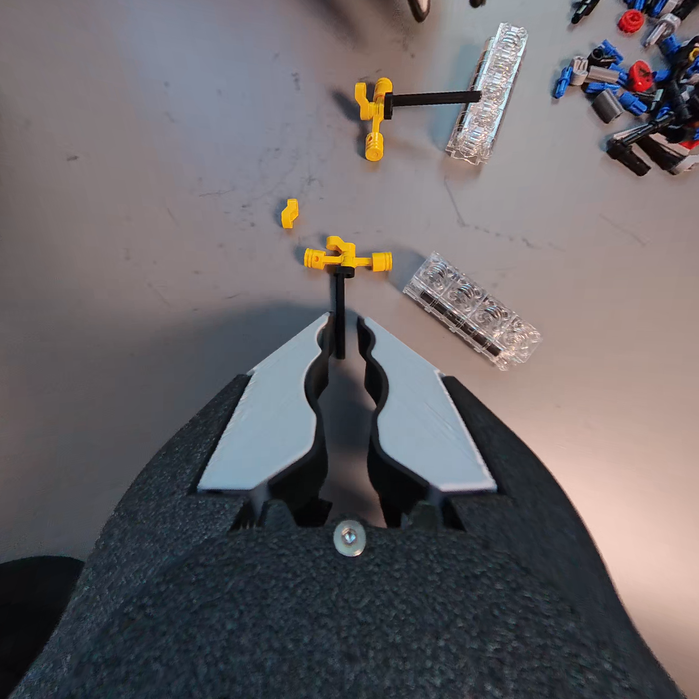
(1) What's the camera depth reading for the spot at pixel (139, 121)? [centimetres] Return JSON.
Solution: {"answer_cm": 16.8}
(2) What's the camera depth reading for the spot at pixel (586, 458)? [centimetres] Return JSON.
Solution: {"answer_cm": 14.7}
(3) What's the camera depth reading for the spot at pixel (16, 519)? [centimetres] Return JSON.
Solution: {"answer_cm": 14.2}
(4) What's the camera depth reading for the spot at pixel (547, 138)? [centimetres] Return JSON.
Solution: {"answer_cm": 16.7}
